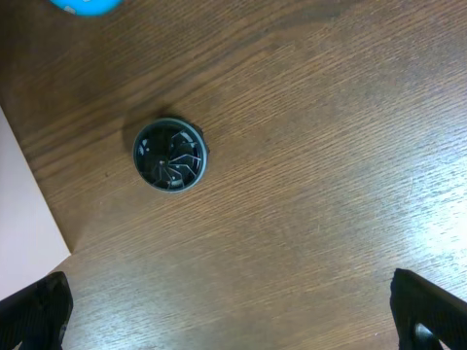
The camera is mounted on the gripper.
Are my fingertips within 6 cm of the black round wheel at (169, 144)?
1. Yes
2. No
2.
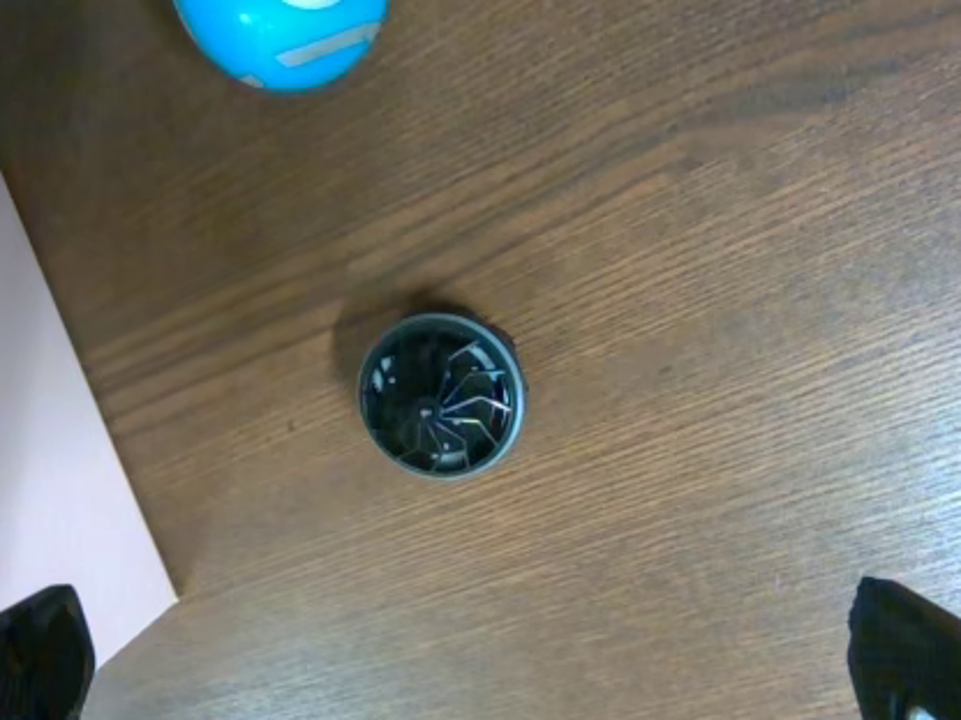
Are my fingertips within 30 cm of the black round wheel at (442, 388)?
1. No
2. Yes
2.
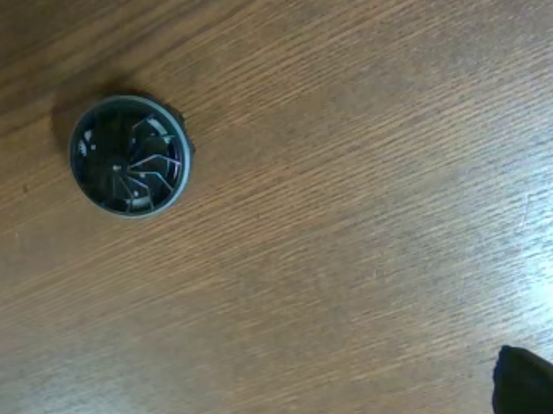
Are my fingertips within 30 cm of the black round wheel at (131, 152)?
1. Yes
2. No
1.
